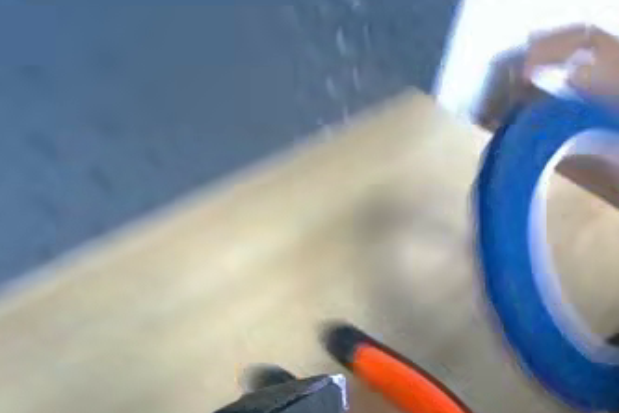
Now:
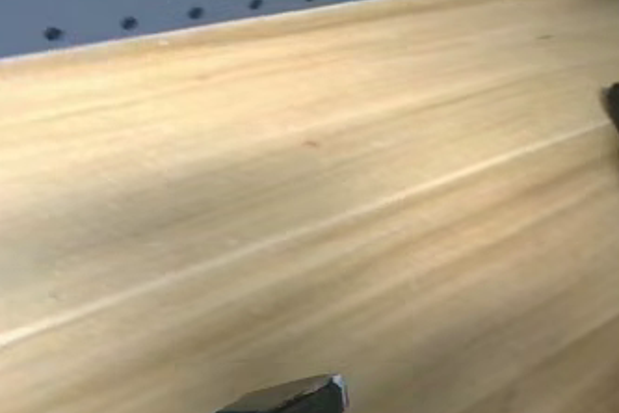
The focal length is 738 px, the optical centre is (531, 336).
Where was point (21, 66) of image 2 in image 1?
out of view
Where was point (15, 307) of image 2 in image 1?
out of view
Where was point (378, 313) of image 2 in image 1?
out of view
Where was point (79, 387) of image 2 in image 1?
out of view
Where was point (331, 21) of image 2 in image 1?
out of view
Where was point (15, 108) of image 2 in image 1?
out of view
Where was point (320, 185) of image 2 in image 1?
out of view
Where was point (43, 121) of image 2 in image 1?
out of view
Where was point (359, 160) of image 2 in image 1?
out of view
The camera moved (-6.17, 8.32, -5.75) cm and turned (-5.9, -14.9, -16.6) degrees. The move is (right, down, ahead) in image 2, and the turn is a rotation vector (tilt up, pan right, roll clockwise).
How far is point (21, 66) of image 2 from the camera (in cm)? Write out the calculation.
Same point in image 1: out of view, so can't triangulate
Depth ≈ 23.3 cm
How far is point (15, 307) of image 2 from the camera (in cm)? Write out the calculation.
Same point in image 1: out of view, so can't triangulate
Depth ≈ 19.7 cm
